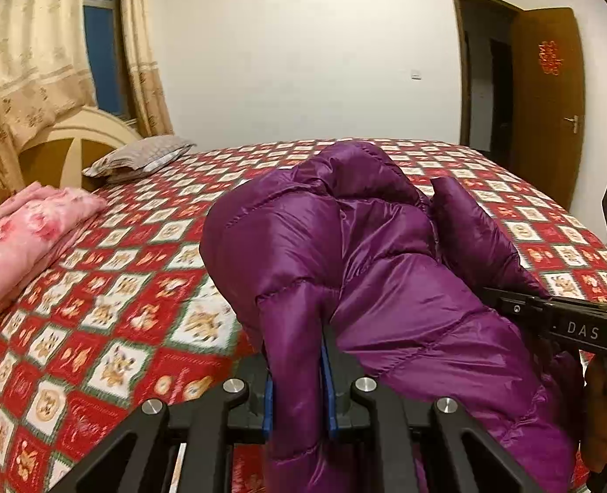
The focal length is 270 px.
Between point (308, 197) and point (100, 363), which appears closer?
point (308, 197)

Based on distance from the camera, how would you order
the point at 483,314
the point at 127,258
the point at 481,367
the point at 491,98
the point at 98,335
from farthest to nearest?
the point at 491,98 > the point at 127,258 > the point at 98,335 > the point at 483,314 > the point at 481,367

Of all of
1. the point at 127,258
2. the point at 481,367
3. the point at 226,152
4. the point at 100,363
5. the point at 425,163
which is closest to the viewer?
the point at 481,367

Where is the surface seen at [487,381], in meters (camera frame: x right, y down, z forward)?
(0.084, 0.059, 0.089)

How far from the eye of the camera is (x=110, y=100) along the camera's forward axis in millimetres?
1210

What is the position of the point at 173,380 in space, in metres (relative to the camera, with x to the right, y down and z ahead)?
(-0.136, 0.138, 0.234)

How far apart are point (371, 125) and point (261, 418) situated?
7.469ft

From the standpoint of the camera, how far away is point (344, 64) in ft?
5.765

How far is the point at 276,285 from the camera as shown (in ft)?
0.352

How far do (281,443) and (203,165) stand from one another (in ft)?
3.803

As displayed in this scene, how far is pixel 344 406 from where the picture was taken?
6.7 centimetres

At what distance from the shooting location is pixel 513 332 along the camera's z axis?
0.114 m

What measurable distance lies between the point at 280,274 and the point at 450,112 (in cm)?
247.9

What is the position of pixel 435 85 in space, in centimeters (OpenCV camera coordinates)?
(110.7, -136.5, 177.4)

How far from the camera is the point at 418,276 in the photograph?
140mm

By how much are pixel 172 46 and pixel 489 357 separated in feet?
8.549

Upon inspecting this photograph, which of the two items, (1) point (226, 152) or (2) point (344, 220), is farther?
(1) point (226, 152)

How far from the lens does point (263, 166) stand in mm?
912

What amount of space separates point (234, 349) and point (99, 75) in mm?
1835

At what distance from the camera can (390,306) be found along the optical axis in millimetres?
130

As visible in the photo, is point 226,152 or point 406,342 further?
point 226,152

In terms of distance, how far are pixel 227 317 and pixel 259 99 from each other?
205.9 cm

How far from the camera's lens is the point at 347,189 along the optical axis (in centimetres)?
16.8
